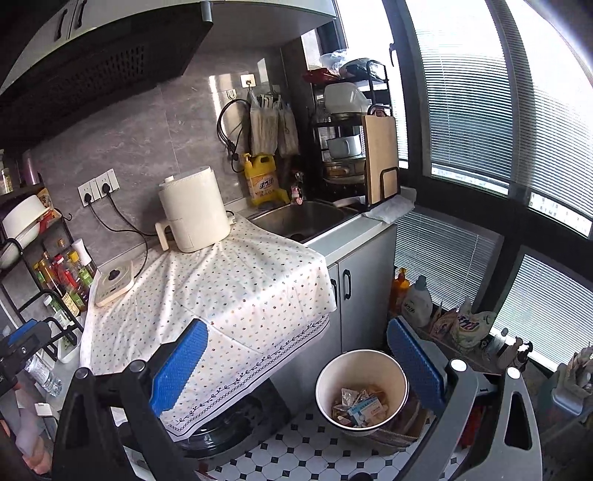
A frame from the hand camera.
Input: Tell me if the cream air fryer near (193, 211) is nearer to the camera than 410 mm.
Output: no
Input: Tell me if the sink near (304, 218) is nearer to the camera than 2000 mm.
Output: yes
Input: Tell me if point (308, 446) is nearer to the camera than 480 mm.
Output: no
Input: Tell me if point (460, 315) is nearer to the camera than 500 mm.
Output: no
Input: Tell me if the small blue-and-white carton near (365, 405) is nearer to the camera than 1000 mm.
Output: yes
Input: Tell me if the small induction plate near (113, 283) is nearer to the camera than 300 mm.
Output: no
